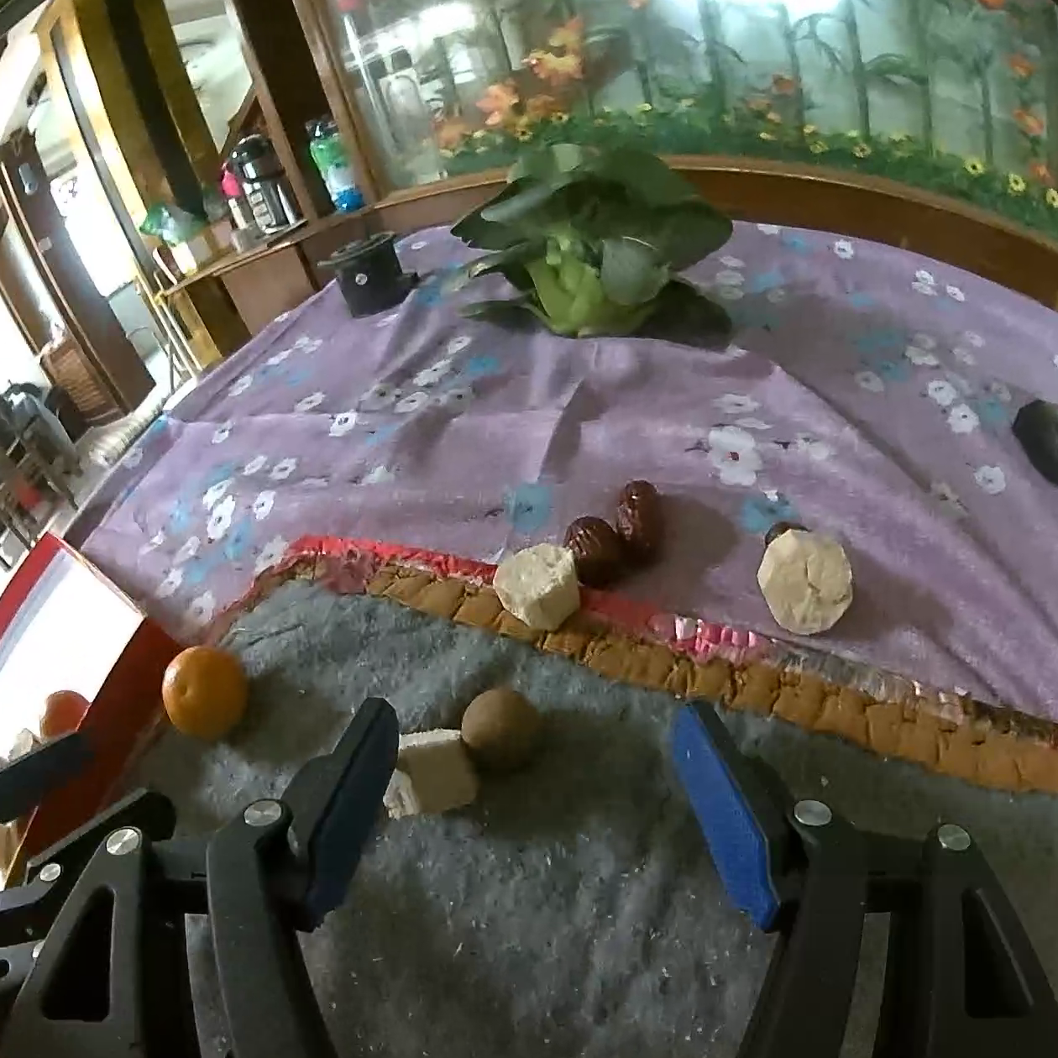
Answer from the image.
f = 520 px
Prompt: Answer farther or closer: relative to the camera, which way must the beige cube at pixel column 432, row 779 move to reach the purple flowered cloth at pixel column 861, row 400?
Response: farther

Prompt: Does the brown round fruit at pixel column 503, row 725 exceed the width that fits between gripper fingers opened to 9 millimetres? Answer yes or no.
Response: yes

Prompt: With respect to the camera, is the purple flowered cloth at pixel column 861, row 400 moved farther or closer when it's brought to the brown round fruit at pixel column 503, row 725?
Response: closer

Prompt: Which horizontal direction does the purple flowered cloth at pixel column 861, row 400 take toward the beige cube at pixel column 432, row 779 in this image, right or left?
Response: left

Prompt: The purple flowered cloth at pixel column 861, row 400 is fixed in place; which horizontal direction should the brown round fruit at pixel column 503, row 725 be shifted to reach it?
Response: right

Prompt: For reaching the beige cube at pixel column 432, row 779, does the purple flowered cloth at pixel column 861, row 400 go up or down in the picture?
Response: down

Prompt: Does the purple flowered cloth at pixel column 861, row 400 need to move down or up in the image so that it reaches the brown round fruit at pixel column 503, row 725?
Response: down

